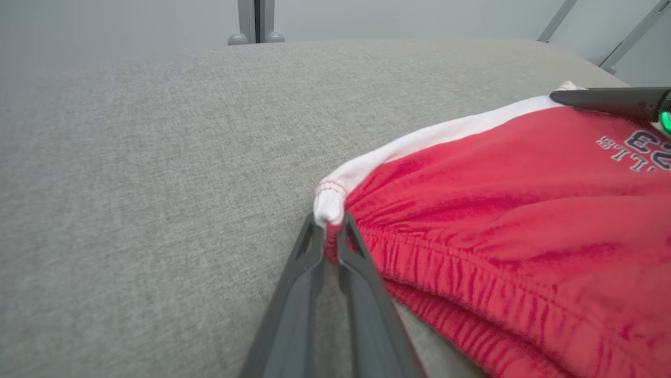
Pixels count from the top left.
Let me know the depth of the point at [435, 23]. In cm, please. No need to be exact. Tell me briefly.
The camera is 66cm from the point at [435, 23].

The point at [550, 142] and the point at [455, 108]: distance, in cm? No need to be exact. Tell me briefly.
Close to 7cm.

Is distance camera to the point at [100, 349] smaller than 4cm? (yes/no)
no

